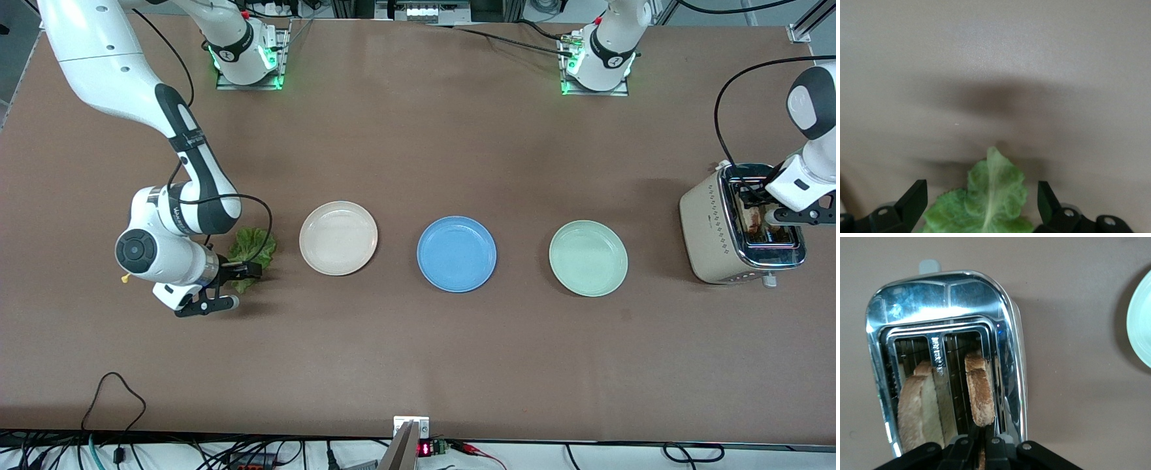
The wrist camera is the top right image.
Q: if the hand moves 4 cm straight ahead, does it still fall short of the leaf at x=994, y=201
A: No.
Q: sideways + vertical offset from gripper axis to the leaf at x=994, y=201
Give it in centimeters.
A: right 0.8, then down 2.6
